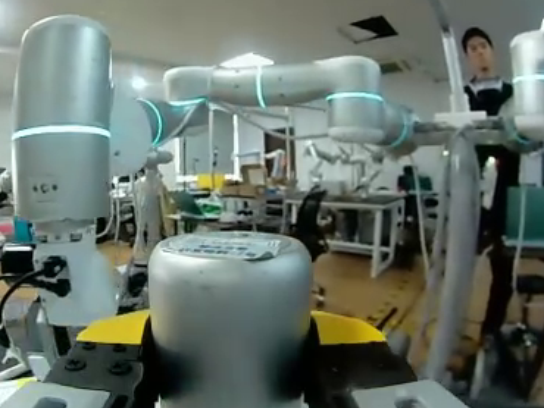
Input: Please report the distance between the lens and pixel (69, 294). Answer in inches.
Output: 8.3
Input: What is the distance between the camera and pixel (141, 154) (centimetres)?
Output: 36.0
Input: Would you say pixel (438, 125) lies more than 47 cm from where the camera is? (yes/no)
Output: yes
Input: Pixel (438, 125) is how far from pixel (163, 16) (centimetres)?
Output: 282.5
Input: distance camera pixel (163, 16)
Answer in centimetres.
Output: 253.4
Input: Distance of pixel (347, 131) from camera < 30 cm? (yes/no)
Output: no
